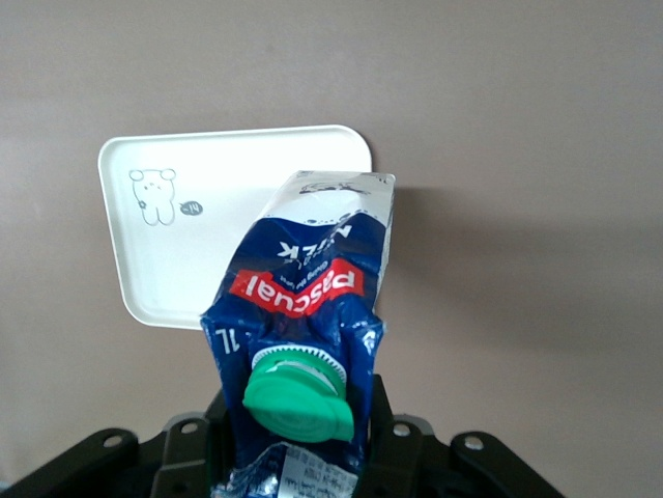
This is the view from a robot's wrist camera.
How far are the tray seen at (x=218, y=198) and the milk seen at (x=307, y=296) from each other? Round it. Reply in plain English.
Answer: About 34 centimetres.
Is the milk seen at (x=307, y=296) or is pixel (x=432, y=354) the farther one from the camera? Reply in plain English.
Answer: Pixel (x=432, y=354) is the farther one.
distance from camera to pixel (x=634, y=392)? Round it. Reply in plain English.
Answer: Its depth is about 38 centimetres.
